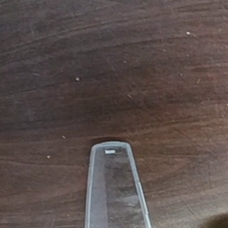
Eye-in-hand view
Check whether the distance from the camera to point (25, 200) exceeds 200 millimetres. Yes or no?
yes
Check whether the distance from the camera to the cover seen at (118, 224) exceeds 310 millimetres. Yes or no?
no
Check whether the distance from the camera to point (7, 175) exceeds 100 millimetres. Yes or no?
yes
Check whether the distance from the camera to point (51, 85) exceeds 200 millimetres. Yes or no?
yes
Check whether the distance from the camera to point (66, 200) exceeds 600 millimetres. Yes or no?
no
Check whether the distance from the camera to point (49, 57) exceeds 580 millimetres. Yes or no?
no
